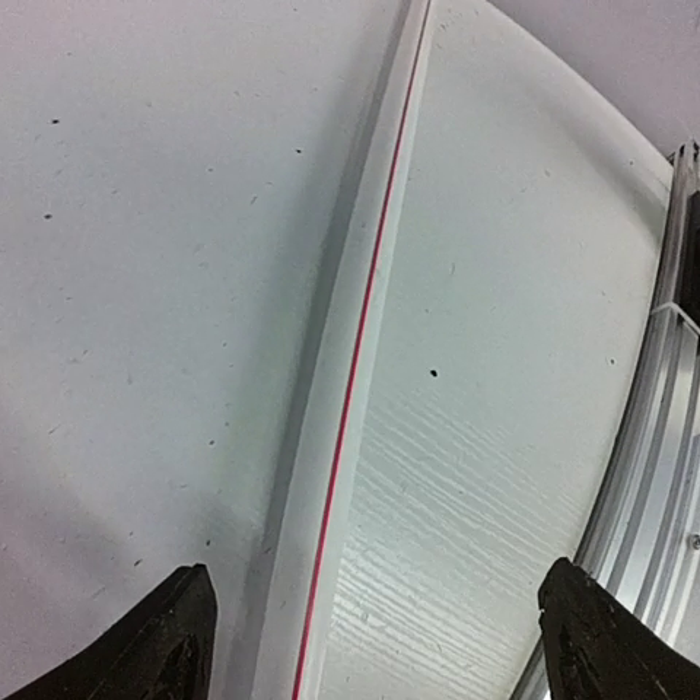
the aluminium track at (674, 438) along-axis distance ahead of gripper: 17.8 centimetres.
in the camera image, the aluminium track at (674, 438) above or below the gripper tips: Above.
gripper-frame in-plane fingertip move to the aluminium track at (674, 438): 19.8 centimetres right, then 10.1 centimetres down.
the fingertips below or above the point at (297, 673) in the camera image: Above.
